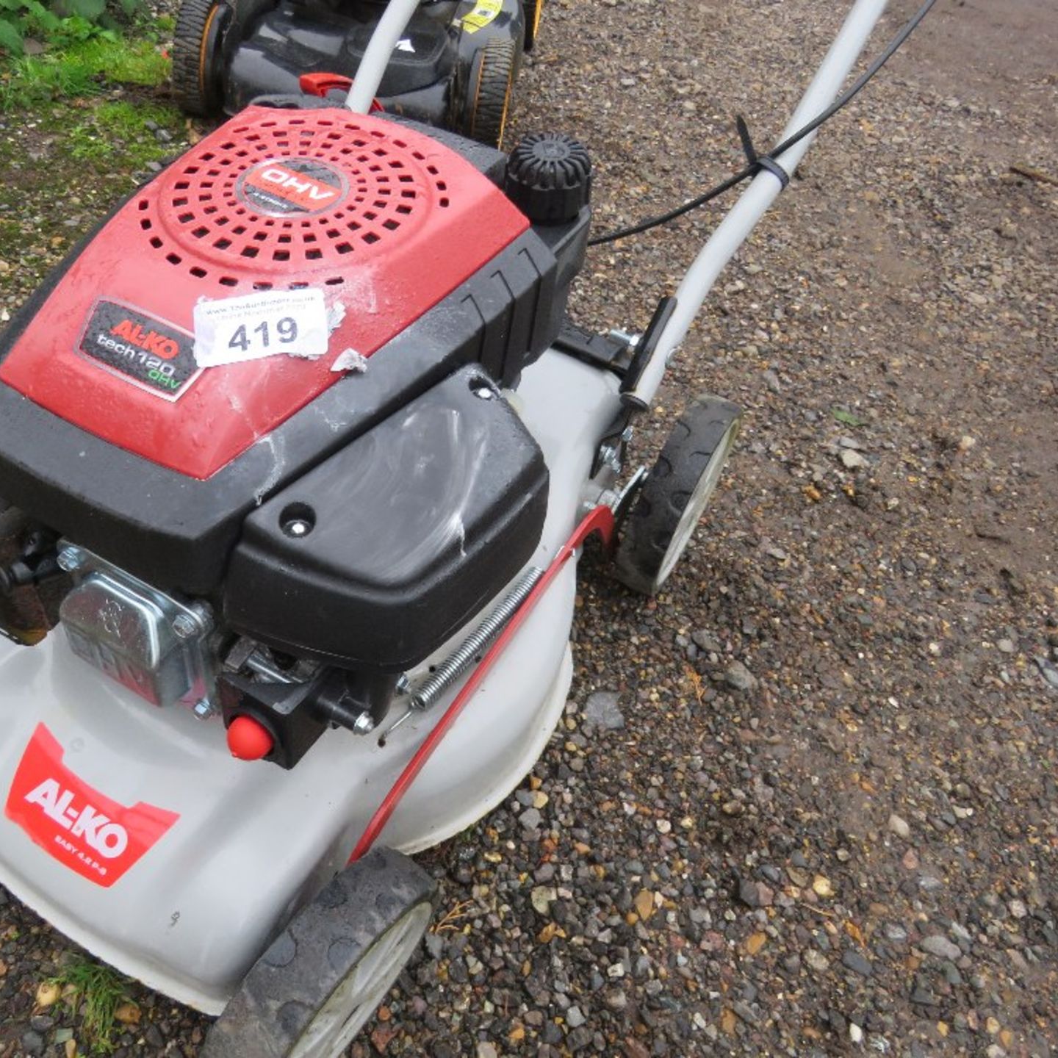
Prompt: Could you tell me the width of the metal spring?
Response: 1.0 cm

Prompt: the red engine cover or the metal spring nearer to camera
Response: The red engine cover

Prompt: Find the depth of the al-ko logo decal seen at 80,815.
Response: 78.4 cm

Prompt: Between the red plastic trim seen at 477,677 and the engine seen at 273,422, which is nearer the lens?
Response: The engine

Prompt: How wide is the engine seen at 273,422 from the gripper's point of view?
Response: 33.5 cm

